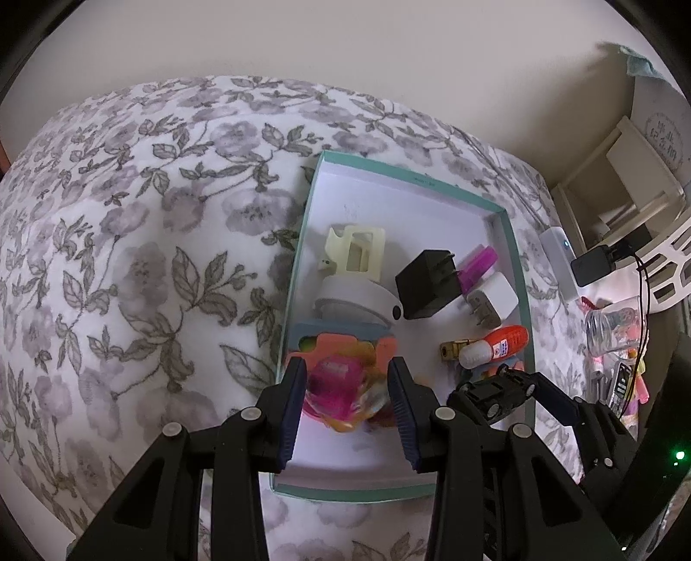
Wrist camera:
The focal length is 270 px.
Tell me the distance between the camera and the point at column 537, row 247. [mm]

315 mm

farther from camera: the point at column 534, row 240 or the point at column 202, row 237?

the point at column 534, row 240

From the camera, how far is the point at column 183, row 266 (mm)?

198 mm

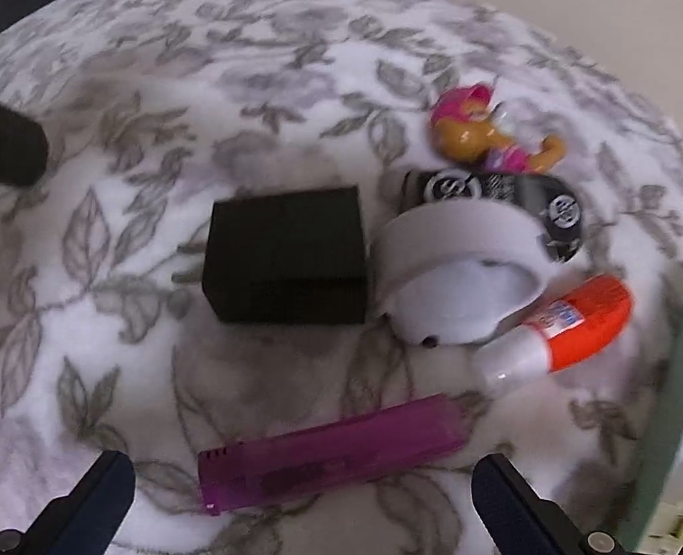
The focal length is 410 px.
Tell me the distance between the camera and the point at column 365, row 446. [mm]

110 mm

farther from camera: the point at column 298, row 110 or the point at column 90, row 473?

the point at column 298, row 110

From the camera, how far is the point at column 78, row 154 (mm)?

192 mm

